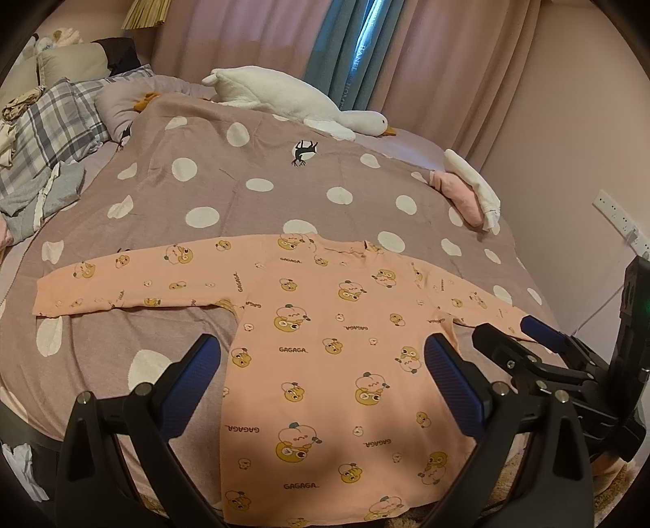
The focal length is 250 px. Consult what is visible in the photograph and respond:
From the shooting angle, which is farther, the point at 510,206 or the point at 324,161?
the point at 510,206

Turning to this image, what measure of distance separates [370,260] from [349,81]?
1201 mm

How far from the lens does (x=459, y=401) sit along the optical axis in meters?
0.072

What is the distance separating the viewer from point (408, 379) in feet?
0.984

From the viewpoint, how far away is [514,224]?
117.9 cm

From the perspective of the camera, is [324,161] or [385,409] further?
[324,161]

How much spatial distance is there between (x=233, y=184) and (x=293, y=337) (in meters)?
0.401

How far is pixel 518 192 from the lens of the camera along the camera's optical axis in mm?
1137

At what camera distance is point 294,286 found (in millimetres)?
368

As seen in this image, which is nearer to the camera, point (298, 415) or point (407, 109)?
point (298, 415)

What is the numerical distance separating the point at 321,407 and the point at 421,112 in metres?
1.557

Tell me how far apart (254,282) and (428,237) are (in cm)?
45.5

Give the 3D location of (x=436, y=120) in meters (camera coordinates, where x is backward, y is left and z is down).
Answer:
(-1.235, -0.675, -0.891)

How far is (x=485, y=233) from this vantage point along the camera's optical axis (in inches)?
28.75

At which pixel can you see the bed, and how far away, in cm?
[284,195], 55.9 cm

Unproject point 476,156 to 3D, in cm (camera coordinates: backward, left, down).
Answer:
(-136.6, -103.3, -74.9)

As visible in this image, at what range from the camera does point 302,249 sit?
0.433 meters

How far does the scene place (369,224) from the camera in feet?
1.864
